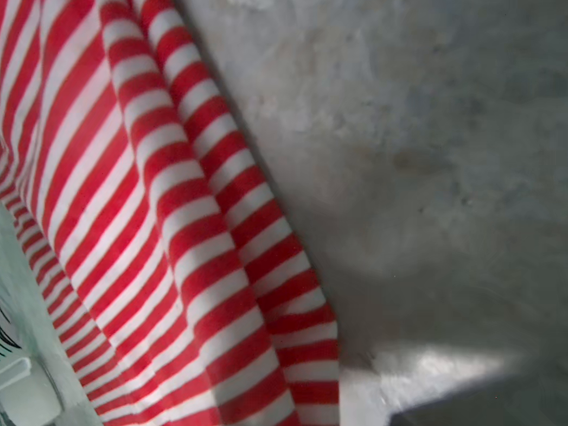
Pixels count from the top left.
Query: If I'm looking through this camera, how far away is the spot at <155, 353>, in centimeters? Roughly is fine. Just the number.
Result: 14
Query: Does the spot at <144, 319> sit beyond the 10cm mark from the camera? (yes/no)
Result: Yes.
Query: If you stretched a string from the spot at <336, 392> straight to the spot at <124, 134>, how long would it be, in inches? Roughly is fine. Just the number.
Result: 4
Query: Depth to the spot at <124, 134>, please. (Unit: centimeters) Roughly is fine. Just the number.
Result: 11
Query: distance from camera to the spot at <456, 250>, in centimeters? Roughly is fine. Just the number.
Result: 7
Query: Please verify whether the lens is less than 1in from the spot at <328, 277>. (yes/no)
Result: No.
